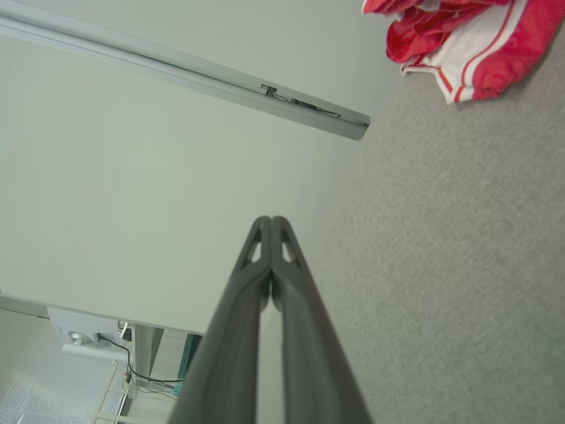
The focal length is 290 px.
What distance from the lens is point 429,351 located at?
0.605ft

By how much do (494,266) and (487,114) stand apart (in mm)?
100

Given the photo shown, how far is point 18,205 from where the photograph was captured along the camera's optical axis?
2.628 feet

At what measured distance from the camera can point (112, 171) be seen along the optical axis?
740 mm

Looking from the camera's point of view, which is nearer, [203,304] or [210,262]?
[210,262]

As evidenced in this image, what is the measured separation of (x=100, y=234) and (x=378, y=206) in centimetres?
88.7

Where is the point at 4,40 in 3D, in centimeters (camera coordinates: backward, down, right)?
(-54.8, -35.4, -57.6)

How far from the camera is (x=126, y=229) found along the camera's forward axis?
862 millimetres

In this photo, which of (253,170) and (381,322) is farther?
(253,170)

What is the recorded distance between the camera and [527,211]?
0.148 meters

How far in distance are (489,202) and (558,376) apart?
9.1cm

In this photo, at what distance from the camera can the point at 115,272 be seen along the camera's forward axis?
98.4 centimetres

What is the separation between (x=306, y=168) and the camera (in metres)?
0.742

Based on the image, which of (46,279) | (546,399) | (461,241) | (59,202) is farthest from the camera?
(46,279)

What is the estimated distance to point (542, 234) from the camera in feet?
0.455

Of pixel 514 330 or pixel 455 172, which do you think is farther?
pixel 455 172

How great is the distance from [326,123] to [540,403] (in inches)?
24.62

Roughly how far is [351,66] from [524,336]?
1.927 ft

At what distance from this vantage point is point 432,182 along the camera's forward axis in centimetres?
22.0

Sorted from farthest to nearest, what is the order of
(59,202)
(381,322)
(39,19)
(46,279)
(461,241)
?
(46,279) → (59,202) → (39,19) → (381,322) → (461,241)

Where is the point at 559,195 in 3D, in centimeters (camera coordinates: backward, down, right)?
(-13.5, -0.8, 13.1)

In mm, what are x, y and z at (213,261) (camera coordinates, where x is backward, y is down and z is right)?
(-953, 162, -228)

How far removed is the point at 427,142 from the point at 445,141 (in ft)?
0.071
